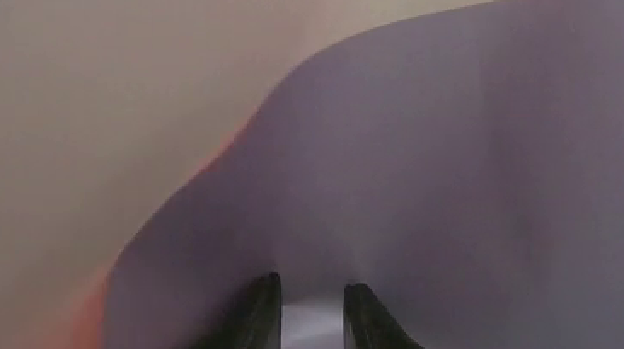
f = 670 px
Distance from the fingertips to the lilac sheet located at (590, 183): 6.4 centimetres.
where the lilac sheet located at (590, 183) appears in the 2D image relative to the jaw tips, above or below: Above.
